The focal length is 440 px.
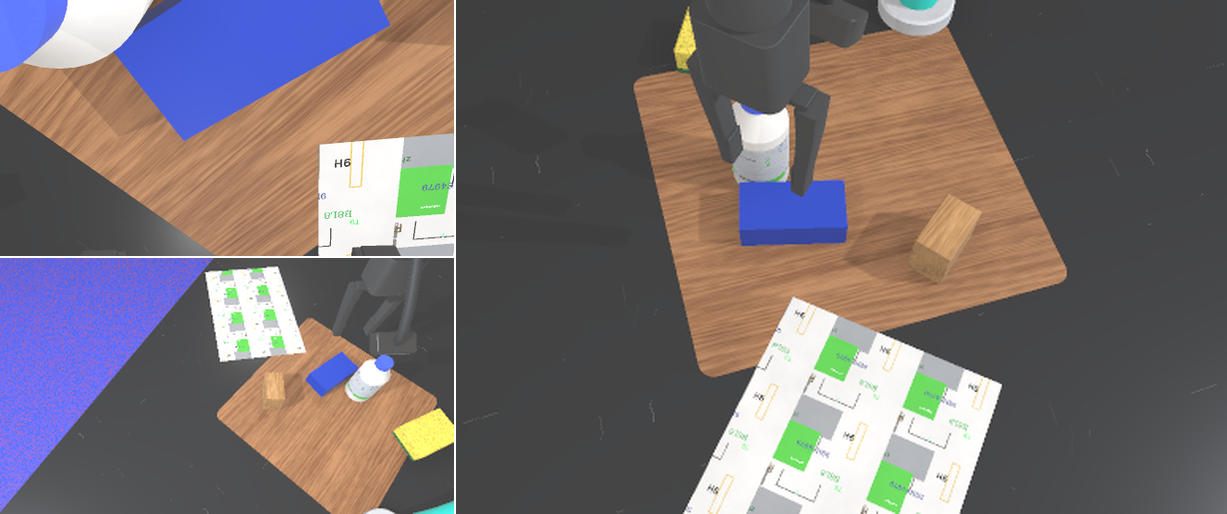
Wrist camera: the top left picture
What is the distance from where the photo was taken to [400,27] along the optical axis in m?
0.208

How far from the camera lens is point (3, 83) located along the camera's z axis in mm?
222

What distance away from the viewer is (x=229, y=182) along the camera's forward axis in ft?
0.830

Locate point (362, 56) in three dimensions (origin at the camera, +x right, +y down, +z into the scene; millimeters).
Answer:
(67, -36, 216)

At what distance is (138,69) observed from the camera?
0.605 feet

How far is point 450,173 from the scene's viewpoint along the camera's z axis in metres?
0.250

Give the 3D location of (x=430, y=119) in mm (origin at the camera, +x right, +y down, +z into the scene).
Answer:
(110, -5, 233)

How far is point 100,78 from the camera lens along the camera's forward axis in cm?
22.1

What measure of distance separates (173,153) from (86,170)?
51 mm

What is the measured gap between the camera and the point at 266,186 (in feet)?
0.836

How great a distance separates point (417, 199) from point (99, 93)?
0.192m

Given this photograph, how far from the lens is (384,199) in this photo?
0.852 ft

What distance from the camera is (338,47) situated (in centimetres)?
18.0

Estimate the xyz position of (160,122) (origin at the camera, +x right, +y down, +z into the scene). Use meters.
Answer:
(-0.036, -0.003, 0.233)
